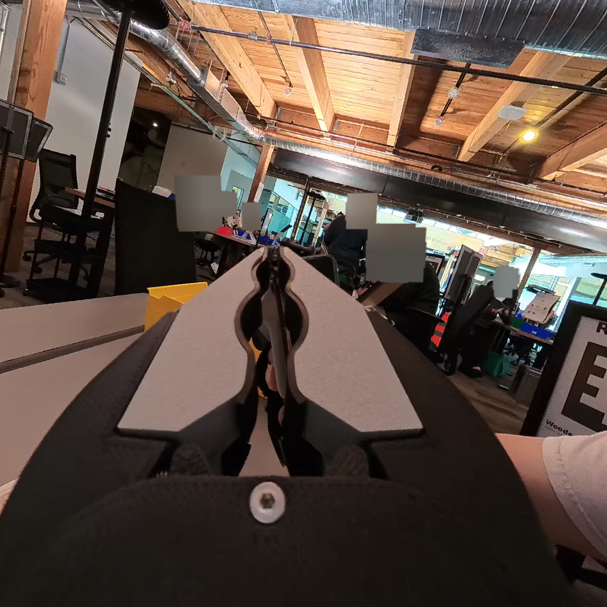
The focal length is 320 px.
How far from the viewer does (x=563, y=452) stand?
35.7cm

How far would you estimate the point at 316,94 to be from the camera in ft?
14.979

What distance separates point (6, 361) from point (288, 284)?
474 millimetres

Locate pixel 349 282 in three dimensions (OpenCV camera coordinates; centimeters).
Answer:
(48.4, -25.1, 359.2)

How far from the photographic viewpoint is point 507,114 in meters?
3.723

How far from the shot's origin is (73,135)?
168.93 inches

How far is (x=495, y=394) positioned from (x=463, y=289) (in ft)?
8.663

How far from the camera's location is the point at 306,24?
334.3 centimetres

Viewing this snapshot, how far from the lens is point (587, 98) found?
368.3cm

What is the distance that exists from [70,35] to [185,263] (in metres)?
5.035

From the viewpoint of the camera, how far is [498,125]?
161.78 inches

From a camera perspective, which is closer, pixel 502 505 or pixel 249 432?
pixel 502 505

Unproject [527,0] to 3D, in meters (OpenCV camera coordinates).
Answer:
(1.261, -1.729, 1.795)

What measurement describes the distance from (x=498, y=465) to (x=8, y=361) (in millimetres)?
525

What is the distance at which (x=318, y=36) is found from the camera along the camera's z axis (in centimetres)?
373.3

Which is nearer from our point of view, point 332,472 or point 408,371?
point 332,472

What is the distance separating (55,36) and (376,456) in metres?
3.449

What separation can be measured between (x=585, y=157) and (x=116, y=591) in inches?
231.01

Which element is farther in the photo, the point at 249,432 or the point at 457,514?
the point at 249,432

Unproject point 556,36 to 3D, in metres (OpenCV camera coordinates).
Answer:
(1.515, -1.627, 1.946)

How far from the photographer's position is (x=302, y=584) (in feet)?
0.148
